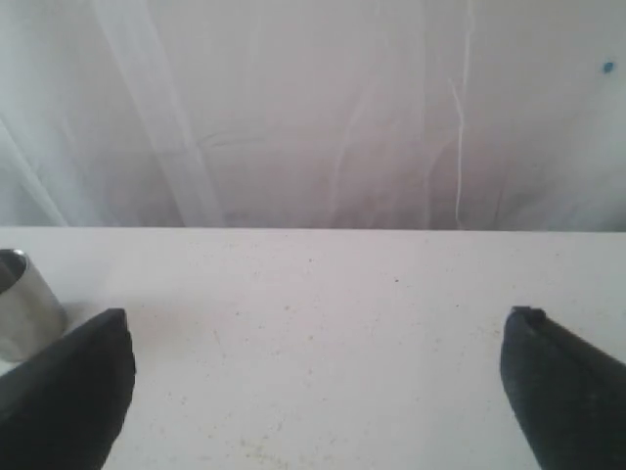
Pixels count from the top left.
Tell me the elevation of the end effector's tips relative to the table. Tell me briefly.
The tips are 261 millimetres up.

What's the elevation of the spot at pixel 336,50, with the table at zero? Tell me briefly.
It's 186 millimetres up.

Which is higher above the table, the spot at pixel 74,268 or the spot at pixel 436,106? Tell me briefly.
The spot at pixel 436,106 is higher.

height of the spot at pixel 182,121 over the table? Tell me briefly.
Its height is 106 millimetres.

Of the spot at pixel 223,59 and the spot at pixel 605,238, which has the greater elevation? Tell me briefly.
The spot at pixel 223,59 is higher.

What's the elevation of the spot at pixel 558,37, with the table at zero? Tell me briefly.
Its height is 185 millimetres.

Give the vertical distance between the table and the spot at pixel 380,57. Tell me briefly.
It's 175 millimetres up.

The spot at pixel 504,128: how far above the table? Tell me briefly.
Its height is 86 millimetres.

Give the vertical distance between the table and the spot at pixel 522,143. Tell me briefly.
It's 66 millimetres up.

